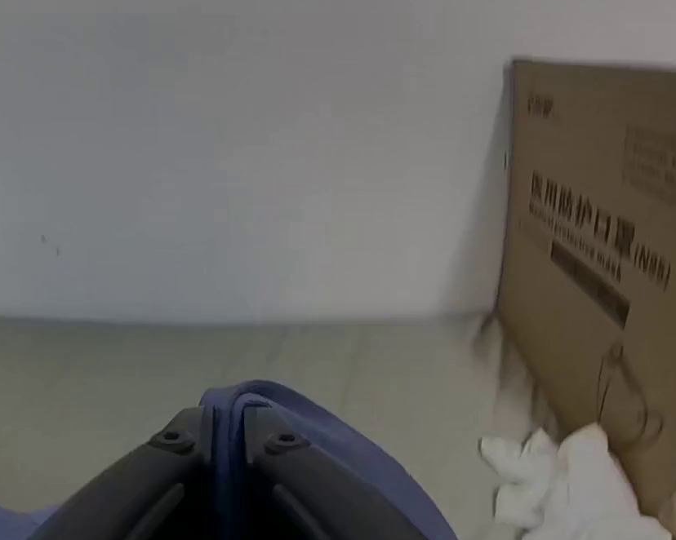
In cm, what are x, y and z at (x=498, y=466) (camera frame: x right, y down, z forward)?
(21.7, 25.4, 56.3)

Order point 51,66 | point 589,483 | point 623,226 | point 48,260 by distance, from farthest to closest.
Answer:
point 48,260 → point 51,66 → point 623,226 → point 589,483

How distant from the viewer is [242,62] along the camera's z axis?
2.419 ft

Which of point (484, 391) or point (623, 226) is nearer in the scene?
point (623, 226)

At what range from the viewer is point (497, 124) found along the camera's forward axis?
2.684 feet

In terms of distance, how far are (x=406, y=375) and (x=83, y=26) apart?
0.84m

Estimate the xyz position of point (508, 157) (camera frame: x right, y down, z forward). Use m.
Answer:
(0.332, -0.203, 0.848)

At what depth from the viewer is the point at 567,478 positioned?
489 mm

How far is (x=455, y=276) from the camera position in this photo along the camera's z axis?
3.073 feet

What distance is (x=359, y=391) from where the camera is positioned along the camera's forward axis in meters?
0.72

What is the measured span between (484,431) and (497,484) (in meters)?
0.10

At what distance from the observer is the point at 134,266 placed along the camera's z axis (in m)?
0.87

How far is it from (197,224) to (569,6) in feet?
2.74

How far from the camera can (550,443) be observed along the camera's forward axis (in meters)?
0.58

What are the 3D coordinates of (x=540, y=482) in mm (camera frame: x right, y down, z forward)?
(258, 259, 514)

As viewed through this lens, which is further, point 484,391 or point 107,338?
point 107,338

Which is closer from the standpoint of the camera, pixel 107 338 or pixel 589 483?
pixel 589 483

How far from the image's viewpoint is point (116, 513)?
64mm

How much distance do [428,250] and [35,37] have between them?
2.859 ft

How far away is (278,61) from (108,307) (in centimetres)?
61.7

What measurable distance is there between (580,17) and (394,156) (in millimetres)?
468

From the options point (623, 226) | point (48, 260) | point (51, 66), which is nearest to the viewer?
point (623, 226)

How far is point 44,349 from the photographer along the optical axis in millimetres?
772
